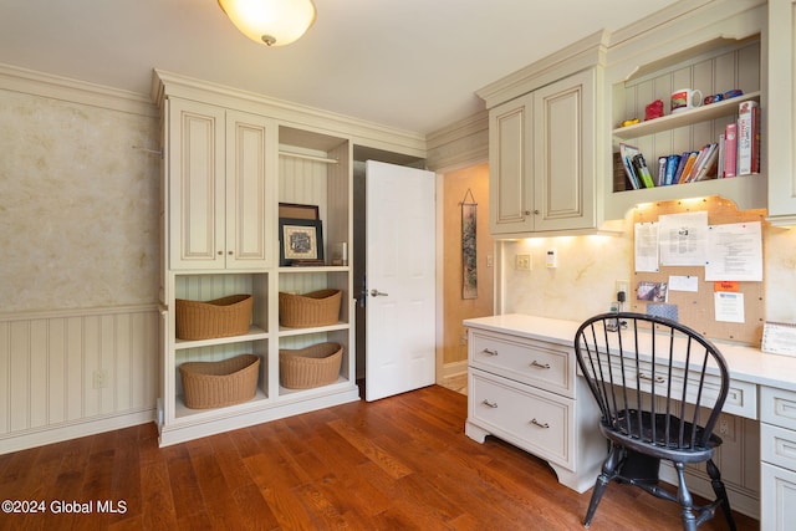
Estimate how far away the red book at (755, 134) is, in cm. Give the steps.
Edge pixels: (755, 103), (755, 173)
Real span ≈ 29.9 cm
Apparent span = 173 - 103 = 70 px
Focal length ≈ 380 px
Distance = focal length · real span / apparent span = 380 · 29.9 / 70 = 162.3 cm
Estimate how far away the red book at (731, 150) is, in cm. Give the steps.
Edge pixels: (731, 123), (729, 177)
Real span ≈ 24.4 cm
Apparent span = √((731 - 729)² + (177 - 123)²) = 54 px
Distance = focal length · real span / apparent span = 380 · 24.4 / 54 = 171.7 cm
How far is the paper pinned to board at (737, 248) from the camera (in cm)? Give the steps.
Edge pixels: (733, 223), (733, 281)
Real span ≈ 27.7 cm
Apparent span = 281 - 223 = 58 px
Distance = focal length · real span / apparent span = 380 · 27.7 / 58 = 181.5 cm
